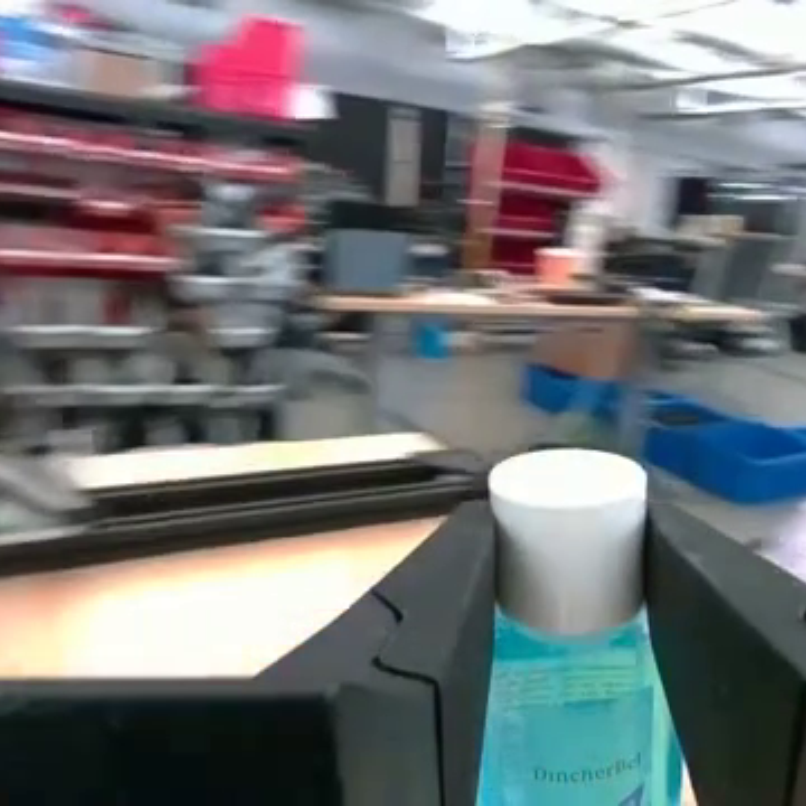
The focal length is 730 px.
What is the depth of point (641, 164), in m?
5.020
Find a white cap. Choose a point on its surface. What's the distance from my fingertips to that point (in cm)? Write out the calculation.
Where the fingertips would meet: at (566, 530), depth: about 10.9 cm
White cap: at (569, 493), depth: about 9.7 cm
Forward = object depth - fingertip depth = 9.7 - 10.9 = -1.2 cm
Right of the fingertips: about -0.1 cm
Down from the fingertips: about -0.7 cm
Distance = sqrt(forward^2 + right^2 + down^2) = sqrt((-1.2)^2 + (-0.1)^2 + (-0.7)^2) = 1.4 cm
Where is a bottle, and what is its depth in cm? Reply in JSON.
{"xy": [578, 742], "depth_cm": 10.0}
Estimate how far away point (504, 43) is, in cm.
459.4
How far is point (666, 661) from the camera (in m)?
0.091
